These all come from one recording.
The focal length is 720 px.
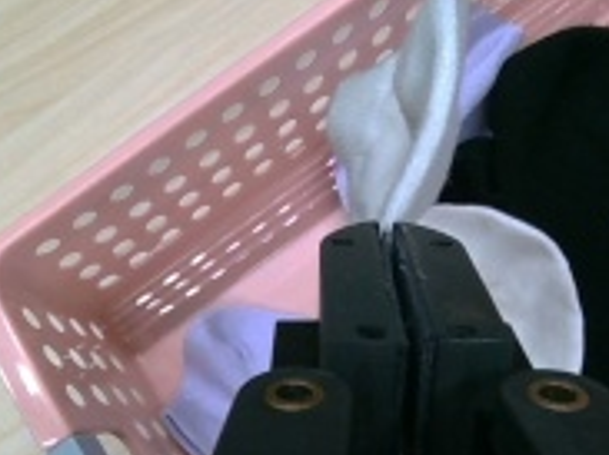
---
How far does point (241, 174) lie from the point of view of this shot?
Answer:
Roughly 11.0 inches
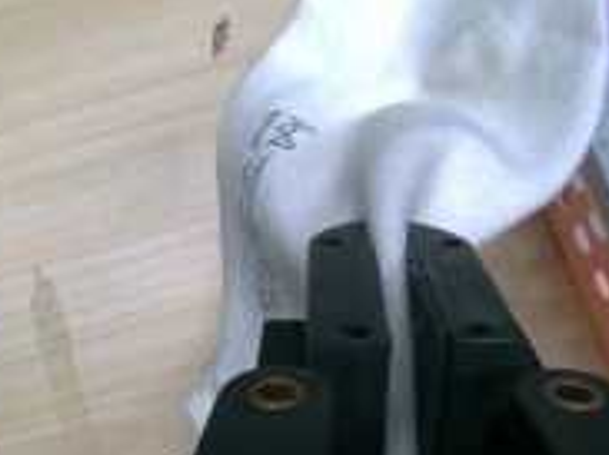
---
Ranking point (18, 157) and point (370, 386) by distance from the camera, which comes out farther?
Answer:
Point (18, 157)
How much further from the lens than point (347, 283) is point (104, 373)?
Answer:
Roughly 5.3 inches
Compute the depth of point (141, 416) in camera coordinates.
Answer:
Roughly 8.9 inches
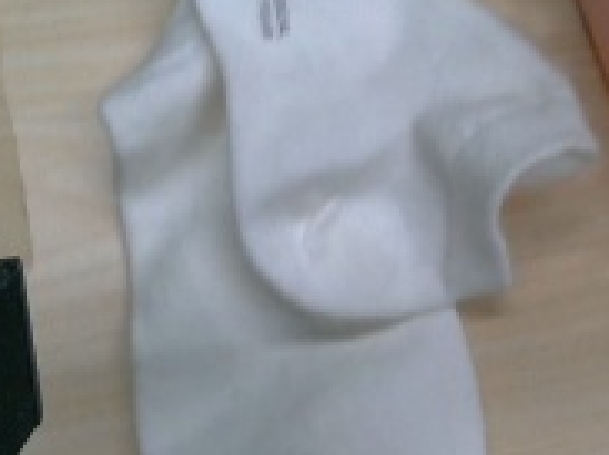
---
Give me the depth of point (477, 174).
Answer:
Roughly 7.6 inches
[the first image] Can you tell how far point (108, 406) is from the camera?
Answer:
Roughly 9.4 inches
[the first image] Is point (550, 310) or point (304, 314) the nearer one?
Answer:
Point (550, 310)
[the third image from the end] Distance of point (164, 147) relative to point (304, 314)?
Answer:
Roughly 3.6 inches
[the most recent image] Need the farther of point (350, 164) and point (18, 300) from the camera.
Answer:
Point (350, 164)
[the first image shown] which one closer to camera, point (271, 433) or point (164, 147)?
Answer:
Point (271, 433)
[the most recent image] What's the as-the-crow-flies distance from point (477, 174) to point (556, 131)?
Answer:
Roughly 0.9 inches
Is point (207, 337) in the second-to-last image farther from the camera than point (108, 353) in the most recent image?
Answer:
Yes
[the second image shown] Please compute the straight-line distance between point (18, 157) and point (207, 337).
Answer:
Roughly 3.6 inches
